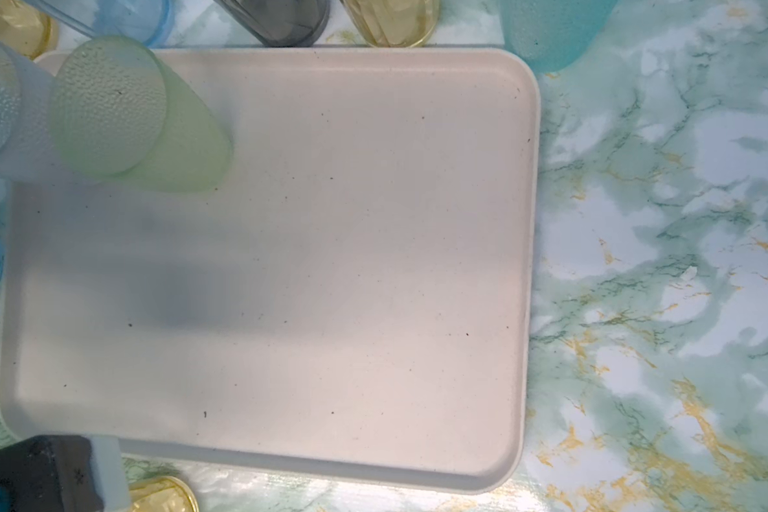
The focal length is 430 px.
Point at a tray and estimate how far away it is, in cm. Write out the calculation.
Position in the image: (288, 322)
Endpoints: (8, 246), (530, 273)
Span in the image = √((530 - 8)² + (273 - 246)²) = 523 px
Real span ≈ 38.5 cm
Distance from the camera = focal length · real span / span in the image = 430 · 38.5 / 523 = 31.7 cm
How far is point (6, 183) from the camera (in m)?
0.34
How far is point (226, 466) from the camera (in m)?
0.29
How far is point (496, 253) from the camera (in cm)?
28.9
